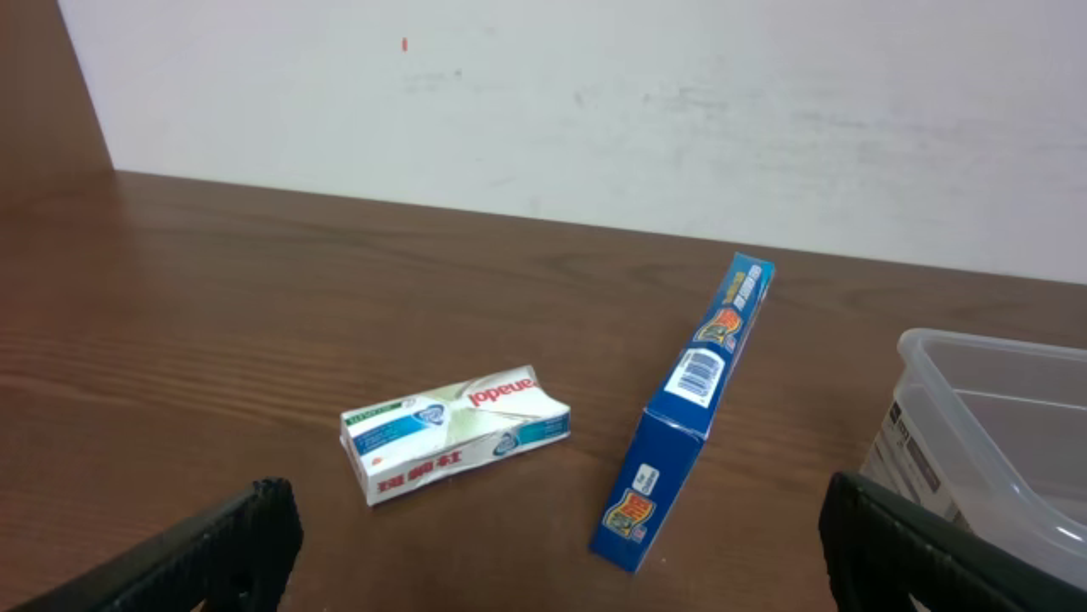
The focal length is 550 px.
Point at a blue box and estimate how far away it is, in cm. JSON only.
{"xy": [676, 415], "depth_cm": 21.1}
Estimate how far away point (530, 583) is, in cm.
25.5
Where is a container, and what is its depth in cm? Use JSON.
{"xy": [979, 449], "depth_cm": 21.8}
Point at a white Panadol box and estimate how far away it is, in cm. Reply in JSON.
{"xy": [425, 436], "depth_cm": 28.5}
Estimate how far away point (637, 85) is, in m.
0.515
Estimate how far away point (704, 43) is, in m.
0.492
